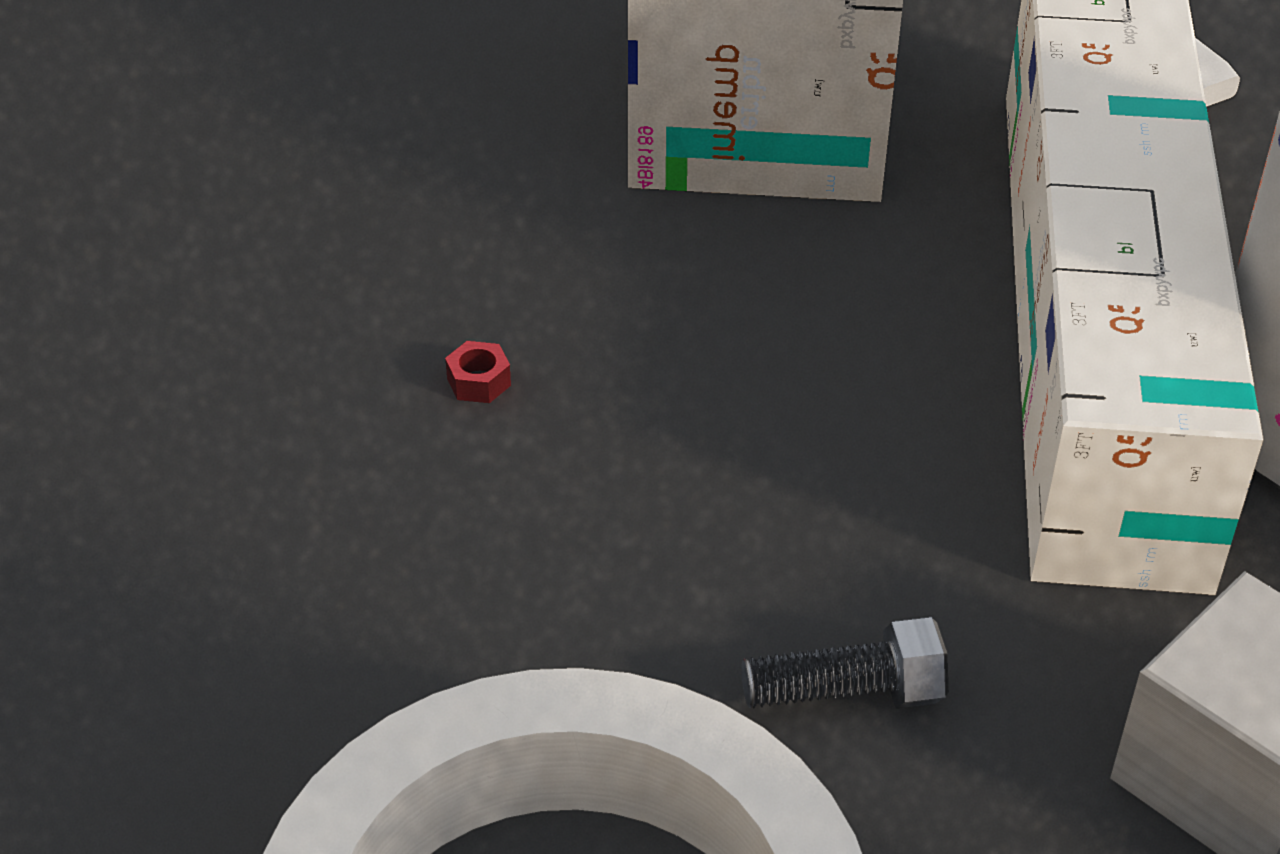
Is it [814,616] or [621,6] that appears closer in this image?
[814,616]

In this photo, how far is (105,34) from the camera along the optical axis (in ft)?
1.85

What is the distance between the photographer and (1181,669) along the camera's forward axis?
0.36 m

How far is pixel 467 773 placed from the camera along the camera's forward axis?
0.37m

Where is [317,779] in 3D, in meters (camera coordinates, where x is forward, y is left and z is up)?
(0.357, 0.056, -0.062)

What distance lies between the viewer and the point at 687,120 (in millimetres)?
498

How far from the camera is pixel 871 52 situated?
48.0cm

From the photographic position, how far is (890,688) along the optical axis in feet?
1.30

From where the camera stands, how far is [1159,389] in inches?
15.58

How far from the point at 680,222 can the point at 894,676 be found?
15.5 cm

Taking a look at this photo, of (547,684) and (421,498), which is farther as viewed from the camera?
(421,498)

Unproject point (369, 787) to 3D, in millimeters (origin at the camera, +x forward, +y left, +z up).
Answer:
(356, 47, -63)

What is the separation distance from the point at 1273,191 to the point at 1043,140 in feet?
0.20

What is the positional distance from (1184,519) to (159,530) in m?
0.21

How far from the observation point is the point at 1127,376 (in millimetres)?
398

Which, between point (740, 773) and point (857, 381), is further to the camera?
point (857, 381)

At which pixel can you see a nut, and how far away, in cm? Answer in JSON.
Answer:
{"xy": [478, 361], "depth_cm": 46.5}

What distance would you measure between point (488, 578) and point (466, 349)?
2.51 inches
